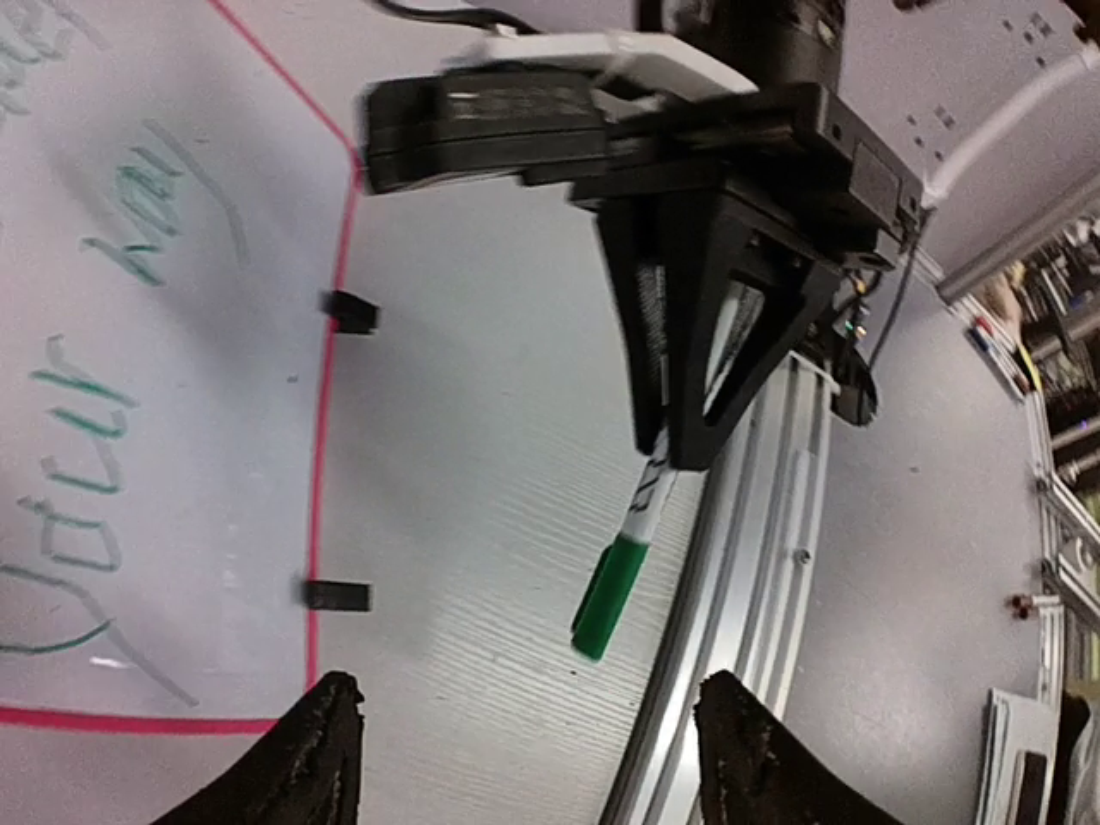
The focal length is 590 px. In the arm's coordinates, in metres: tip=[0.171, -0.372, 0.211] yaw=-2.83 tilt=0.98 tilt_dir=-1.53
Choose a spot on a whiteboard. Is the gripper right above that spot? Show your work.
Whiteboard: pixel (177, 189)
Where the gripper would land: (387, 686)
Error right in the picture ≈ -0.132 m
Error up in the picture ≈ 0.182 m
Picture right, in the arm's axes = (cos(yaw), sin(yaw)) = (cos(-2.83), sin(-2.83)) = (-0.952, -0.307)
Picture up, in the arm's axes = (-sin(yaw), cos(yaw)) = (0.307, -0.952)
Move = error right × picture right + error up × picture up = -0.132 × (-0.952, -0.307) + 0.182 × (0.307, -0.952) = (0.182, -0.133) m
New position = tip + move = (0.171, -0.372) + (0.182, -0.133) = (0.353, -0.505) m
Distance to move = √(0.182² + (-0.133)²) = 0.225 m
Lined up (within 0.02 m)? 0.225 ≥ 0.02, so no
